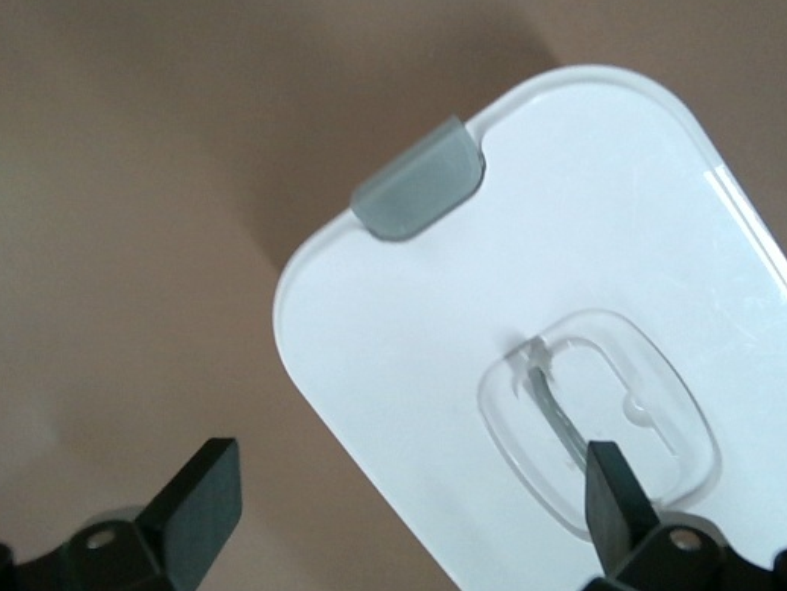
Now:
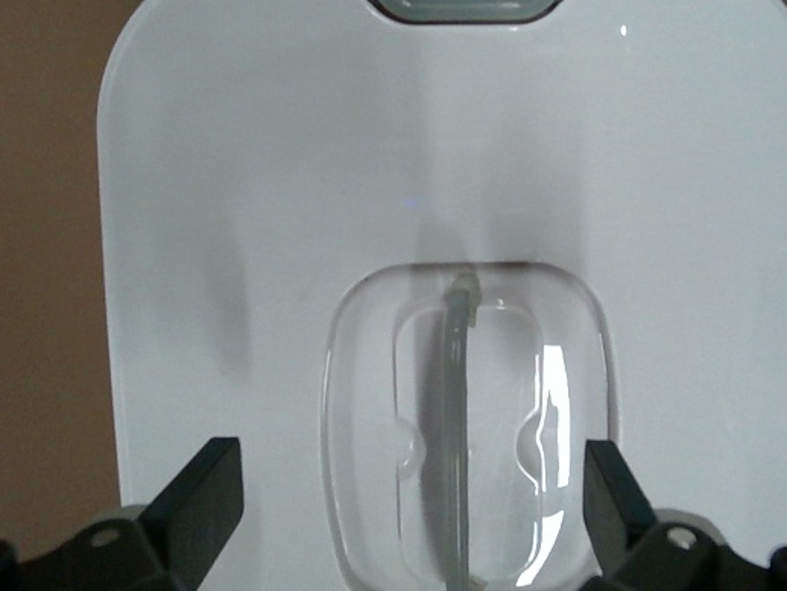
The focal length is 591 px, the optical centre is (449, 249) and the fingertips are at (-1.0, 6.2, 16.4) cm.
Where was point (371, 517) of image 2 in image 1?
[569, 495]
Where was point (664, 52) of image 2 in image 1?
[564, 156]
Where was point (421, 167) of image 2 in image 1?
[471, 306]
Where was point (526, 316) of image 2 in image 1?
[586, 344]
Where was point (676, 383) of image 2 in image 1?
[700, 330]
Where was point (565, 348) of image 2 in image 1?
[621, 348]
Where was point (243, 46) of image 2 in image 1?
[340, 308]
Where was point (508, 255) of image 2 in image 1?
[550, 322]
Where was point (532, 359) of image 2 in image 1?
[604, 364]
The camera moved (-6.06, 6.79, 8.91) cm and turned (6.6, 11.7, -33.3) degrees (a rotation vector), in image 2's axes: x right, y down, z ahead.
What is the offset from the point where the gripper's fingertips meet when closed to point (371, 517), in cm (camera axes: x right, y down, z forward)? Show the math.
Same point in image 1: (569, 495)
Lens distortion: small
Corrected for the turn = (569, 495) rotated by (-6.6, -11.7, 33.3) degrees = (273, 570)
Shift in x = 273 − 371 = -98 px
Pixels from centre = 273 − 449 = -176 px
Depth = (focal length × move right − pixels from centre × move ahead) ÷ shift = (591 × (-6.06) − (-176) × 8.91) ÷ (-98) = (-3581.46 − (-1568.16)) ÷ (-98) = -2013.3 ÷ (-98) = 20.5 cm
Right of the camera = (x − centre x) × depth ÷ focal length = (371 − 449) × 20.5 ÷ 591 = -2.7 cm
Down from the camera = (y − centre y) × depth ÷ focal length = (517 − 249) × 20.5 ÷ 591 = 9.3 cm
From the fingertips = (right, down, depth) − fingertips = (-2.7, 9.3, 20.5) − (-1.0, 6.2, 16.4) = (-1.7, 3.1, 4.1) cm
Between the fingers? no
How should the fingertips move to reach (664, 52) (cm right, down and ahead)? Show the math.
Same point in image 1: (564, 156)
Lens distortion: small
Corrected for the turn = (564, 156) rotated by (-6.6, -11.7, 33.3) degrees = (460, 265)
Shift in y = 265 − 52 = 213 px
Pixels from centre = 265 − 249 = 16 px
Depth = (focal length × move down − pixels from centre × move ahead) ÷ shift = (591 × 6.79 − 16 × 8.91) ÷ 213 = (4012.89 − 142.56) ÷ 213 = 3870.33 ÷ 213 = 18.2 cm
Right of the camera = (x − centre x) × depth ÷ focal length = (664 − 449) × 18.2 ÷ 591 = 6.6 cm
Down from the camera = (y − centre y) × depth ÷ focal length = (52 − 249) × 18.2 ÷ 591 = -6.1 cm
From the fingertips = (right, down, depth) − fingertips = (6.6, -6.1, 18.2) − (-1.0, 6.2, 16.4) = (7.6, -12.3, 1.8) cm
Between the fingers? no
